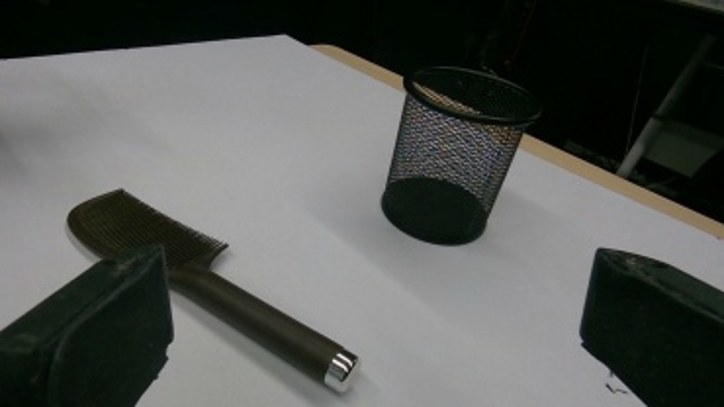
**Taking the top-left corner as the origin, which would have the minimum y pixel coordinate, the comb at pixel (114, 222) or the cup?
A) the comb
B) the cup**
B

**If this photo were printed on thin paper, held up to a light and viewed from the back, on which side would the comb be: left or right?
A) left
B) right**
B

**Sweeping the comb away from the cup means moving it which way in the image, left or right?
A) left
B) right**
A

